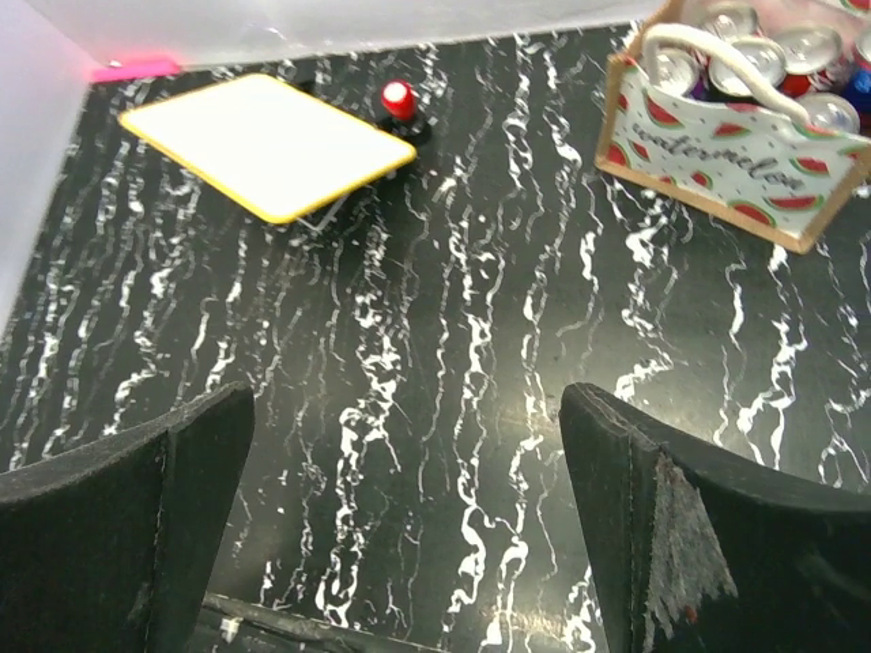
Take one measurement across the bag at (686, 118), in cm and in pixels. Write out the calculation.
Physical span ≈ 23.8 cm
Endpoints: (609, 61), (828, 223)
Span in pixels = √((828 − 609)² + (223 − 61)²) = 272 px
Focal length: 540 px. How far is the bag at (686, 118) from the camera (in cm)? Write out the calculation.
Distance = focal length × physical span ÷ span in pixels = 540 × 23.8 ÷ 272 = 47.2 cm
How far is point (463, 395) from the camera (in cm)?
55.6
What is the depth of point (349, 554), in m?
0.542
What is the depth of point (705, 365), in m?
0.499
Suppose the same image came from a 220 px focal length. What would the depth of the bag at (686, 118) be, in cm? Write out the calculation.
Distance = focal length × physical span ÷ span in pixels = 220 × 23.8 ÷ 272 = 19.2 cm
